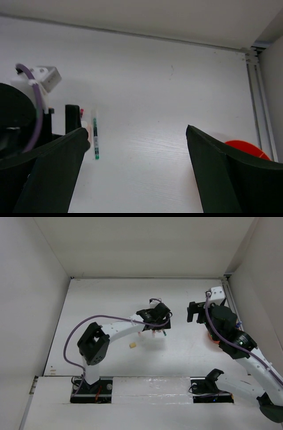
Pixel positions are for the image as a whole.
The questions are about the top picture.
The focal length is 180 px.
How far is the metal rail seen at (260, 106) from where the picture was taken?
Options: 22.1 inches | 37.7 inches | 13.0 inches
22.1 inches
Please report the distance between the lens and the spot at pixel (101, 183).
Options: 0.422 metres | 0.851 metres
0.422 metres
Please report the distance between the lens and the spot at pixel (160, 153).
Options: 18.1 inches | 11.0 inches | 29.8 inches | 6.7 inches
18.1 inches
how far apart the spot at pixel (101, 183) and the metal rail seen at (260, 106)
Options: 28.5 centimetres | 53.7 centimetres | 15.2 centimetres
53.7 centimetres
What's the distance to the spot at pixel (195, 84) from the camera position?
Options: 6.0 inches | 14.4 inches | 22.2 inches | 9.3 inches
22.2 inches
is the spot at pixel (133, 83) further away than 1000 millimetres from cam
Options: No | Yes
No
